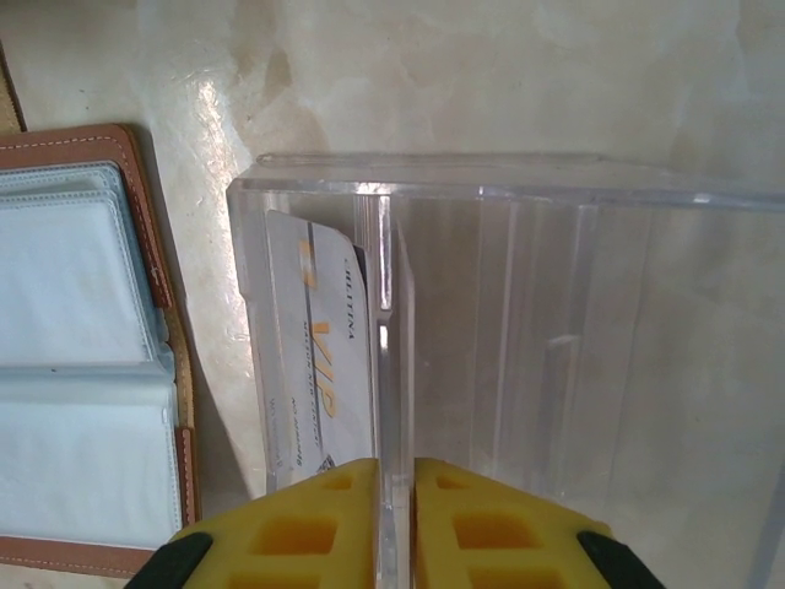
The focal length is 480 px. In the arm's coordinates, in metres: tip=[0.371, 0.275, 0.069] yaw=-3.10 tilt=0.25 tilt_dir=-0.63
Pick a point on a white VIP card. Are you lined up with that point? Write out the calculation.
White VIP card: at (312, 358)
Where the gripper would land: (430, 360)
Gap right in the picture ≈ -0.027 m
Gap up in the picture ≈ 0.011 m
Picture right, in the arm's axes = (cos(yaw), sin(yaw)) = (cos(-3.10), sin(-3.10)) = (-0.999, -0.042)
Picture up, in the arm's axes = (-sin(yaw), cos(yaw)) = (0.042, -0.999)
Move = gap right × picture right + gap up × picture up = -0.027 × (-0.999, -0.042) + 0.011 × (0.042, -0.999) = (0.027, -0.010) m
New position = tip + move = (0.371, 0.275) + (0.027, -0.010) = (0.398, 0.265) m
Length of the move = √(0.027² + (-0.010)²) = 0.029 m
Lined up (within 0.02 m)? 0.029 ≥ 0.02, so no
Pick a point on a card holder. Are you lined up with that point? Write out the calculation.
Card holder: at (99, 465)
Where the gripper would land: (430, 360)
Gap right in the picture ≈ -0.117 m
Gap up in the picture ≈ -0.046 m
Picture right, in the arm's axes = (cos(yaw), sin(yaw)) = (cos(-3.10), sin(-3.10)) = (-0.999, -0.042)
Picture up, in the arm's axes = (-sin(yaw), cos(yaw)) = (0.042, -0.999)
Move = gap right × picture right + gap up × picture up = -0.117 × (-0.999, -0.042) + (-0.046) × (0.042, -0.999) = (0.115, 0.051) m
New position = tip + move = (0.371, 0.275) + (0.115, 0.051) = (0.486, 0.326) m
Length of the move = √(0.115² + 0.051²) = 0.126 m
Lined up (within 0.02 m)? 0.126 ≥ 0.02, so no
